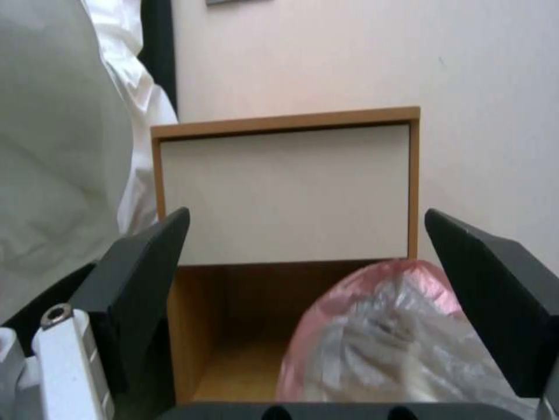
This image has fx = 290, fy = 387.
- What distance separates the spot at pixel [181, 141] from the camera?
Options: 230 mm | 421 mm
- 421 mm
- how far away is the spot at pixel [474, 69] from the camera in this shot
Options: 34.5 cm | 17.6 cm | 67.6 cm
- 67.6 cm
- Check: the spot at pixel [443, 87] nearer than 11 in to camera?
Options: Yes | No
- No
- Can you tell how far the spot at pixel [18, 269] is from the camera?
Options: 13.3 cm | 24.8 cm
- 24.8 cm
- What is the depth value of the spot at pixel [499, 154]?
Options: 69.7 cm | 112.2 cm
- 69.7 cm
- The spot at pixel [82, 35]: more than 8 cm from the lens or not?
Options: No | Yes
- Yes
